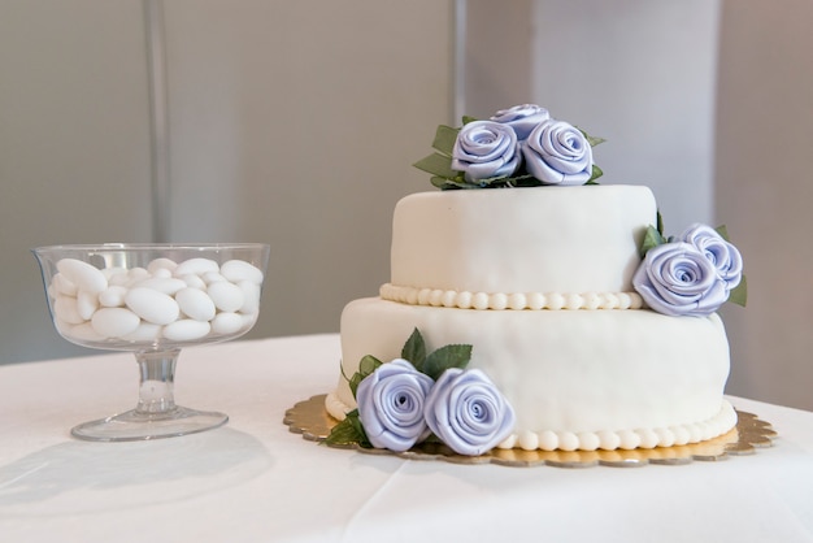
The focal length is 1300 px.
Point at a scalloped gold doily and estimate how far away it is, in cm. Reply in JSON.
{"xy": [642, 456], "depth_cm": 75.1}
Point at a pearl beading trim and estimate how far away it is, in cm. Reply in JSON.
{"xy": [509, 299], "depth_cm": 80.1}
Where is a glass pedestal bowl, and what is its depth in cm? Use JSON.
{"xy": [152, 318], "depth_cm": 78.0}
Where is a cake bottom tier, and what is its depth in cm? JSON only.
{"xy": [568, 368], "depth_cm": 77.1}
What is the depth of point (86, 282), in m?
0.787
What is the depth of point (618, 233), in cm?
81.4
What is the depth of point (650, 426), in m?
0.782
